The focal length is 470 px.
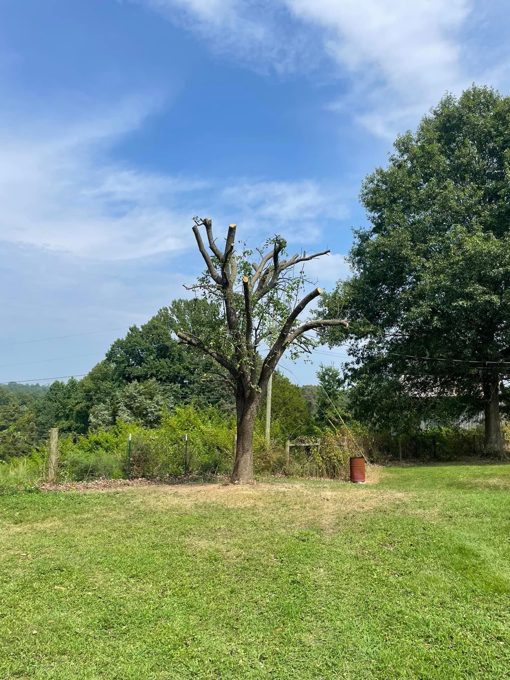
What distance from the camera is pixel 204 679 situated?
3.22 metres

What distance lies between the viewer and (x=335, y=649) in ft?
11.7

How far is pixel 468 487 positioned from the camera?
35.7 ft

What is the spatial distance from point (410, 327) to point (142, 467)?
34.2 feet

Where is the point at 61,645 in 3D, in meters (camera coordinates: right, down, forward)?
(-1.47, 2.31, 3.59)

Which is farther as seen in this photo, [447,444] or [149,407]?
[149,407]

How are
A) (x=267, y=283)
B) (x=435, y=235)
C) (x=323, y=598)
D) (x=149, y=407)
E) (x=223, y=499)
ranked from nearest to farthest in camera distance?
1. (x=323, y=598)
2. (x=223, y=499)
3. (x=267, y=283)
4. (x=435, y=235)
5. (x=149, y=407)

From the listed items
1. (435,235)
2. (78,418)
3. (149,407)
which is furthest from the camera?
(78,418)

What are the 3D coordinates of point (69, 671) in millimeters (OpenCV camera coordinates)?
(-1284, 2296, 3283)

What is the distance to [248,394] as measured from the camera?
1041cm

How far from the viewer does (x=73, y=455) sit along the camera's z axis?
12102 mm

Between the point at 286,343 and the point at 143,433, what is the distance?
5.54m

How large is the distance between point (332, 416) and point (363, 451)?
1579 millimetres

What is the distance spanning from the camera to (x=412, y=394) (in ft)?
61.8

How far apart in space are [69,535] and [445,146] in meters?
19.0

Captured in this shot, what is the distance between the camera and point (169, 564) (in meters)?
5.21

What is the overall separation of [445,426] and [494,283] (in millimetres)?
8063

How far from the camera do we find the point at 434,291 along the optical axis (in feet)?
51.2

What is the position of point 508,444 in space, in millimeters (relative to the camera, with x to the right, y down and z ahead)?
(10279, 4226, 19250)

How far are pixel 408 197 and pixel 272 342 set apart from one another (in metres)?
11.0

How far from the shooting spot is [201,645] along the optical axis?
3.61 m

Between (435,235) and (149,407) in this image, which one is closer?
(435,235)
